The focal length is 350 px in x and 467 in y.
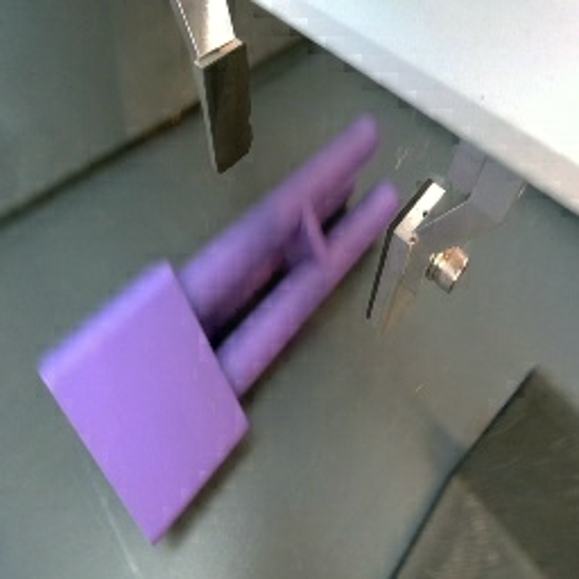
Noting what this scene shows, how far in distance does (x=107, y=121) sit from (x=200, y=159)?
2.07 inches

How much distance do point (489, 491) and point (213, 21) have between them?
0.524 ft

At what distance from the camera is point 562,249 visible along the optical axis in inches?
7.56

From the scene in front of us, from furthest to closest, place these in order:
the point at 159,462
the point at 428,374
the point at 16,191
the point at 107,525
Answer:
the point at 16,191, the point at 428,374, the point at 107,525, the point at 159,462

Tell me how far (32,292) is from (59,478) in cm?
7.1

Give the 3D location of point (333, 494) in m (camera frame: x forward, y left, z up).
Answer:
(0.134, -0.019, -0.058)

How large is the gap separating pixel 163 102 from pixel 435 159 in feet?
0.554

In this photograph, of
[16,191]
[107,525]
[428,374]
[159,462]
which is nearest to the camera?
[159,462]

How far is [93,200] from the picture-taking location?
0.634ft

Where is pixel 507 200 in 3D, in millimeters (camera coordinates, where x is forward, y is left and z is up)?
(86, -56, 17)

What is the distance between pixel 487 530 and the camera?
0.407 feet

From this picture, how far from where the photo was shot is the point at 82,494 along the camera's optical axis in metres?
0.130

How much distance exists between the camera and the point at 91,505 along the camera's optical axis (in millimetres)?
128

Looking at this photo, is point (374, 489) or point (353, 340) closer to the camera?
point (374, 489)

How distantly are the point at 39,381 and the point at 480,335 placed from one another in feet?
0.650

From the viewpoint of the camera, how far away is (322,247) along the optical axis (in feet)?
0.485

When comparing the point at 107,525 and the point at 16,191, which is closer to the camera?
the point at 107,525

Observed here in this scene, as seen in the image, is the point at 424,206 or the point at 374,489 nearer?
the point at 424,206

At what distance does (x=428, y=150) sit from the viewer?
22.3 centimetres

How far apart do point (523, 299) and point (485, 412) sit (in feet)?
0.185

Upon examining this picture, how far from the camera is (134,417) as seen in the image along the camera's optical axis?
0.102 meters

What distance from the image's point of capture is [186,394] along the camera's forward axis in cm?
11.0

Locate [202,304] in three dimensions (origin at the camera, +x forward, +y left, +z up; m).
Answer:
(0.119, 0.027, -0.004)
